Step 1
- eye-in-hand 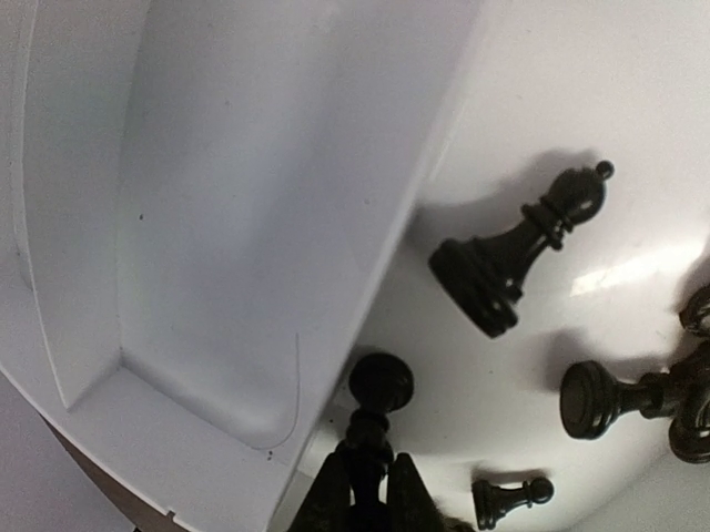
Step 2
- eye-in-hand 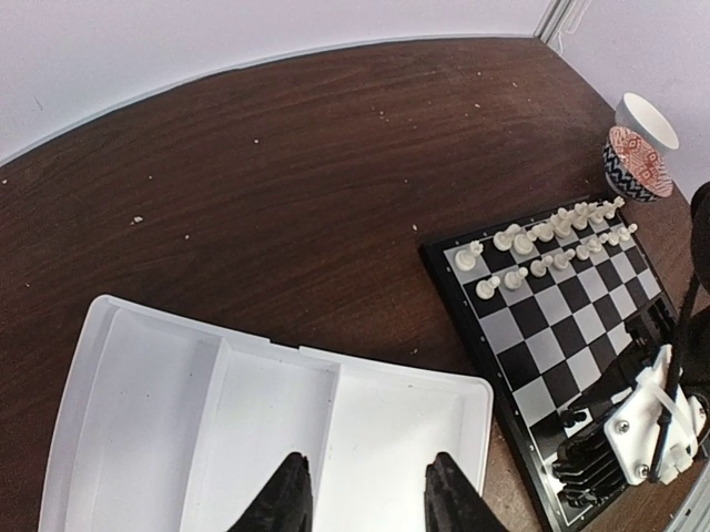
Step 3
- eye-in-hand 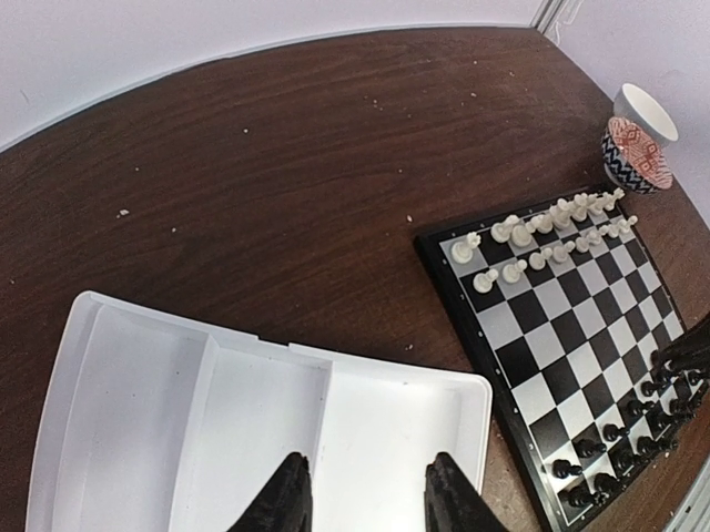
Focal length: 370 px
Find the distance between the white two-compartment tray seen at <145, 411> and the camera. It's 8.5 inches away.
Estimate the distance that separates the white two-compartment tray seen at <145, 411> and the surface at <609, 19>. 35.1 inches
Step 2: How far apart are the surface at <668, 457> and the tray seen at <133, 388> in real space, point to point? 13.1 inches or so.
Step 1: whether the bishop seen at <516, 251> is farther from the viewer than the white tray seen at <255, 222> nope
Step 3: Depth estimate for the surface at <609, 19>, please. 19.2 inches.
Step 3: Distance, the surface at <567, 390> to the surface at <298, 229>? It's about 10.1 inches.
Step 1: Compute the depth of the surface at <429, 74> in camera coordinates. Roughly 2.4 inches from the viewpoint.
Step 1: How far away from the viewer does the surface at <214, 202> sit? Close to 3.3 inches.
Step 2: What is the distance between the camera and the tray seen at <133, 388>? 9.1 inches or so.
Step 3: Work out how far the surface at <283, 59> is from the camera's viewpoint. About 15.3 inches from the camera.
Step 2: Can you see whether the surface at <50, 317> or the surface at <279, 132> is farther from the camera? The surface at <279, 132> lies farther out.
